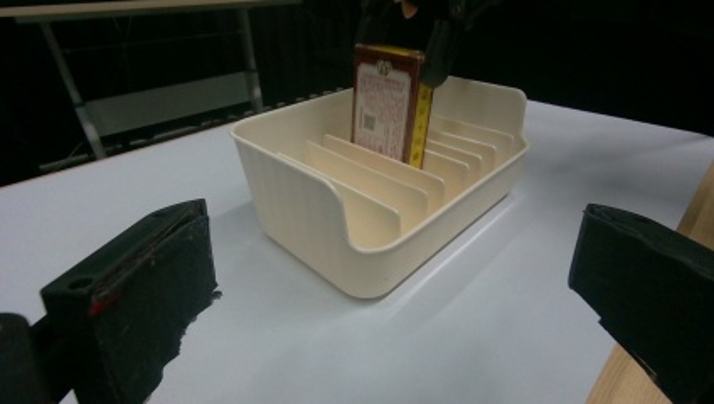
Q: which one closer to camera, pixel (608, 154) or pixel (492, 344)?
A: Pixel (492, 344).
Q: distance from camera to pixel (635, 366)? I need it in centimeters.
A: About 20.2 cm.
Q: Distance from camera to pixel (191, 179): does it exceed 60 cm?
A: No.
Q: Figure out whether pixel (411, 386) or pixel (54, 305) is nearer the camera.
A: Pixel (54, 305).
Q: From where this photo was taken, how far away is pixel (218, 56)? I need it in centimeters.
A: About 178.3 cm.
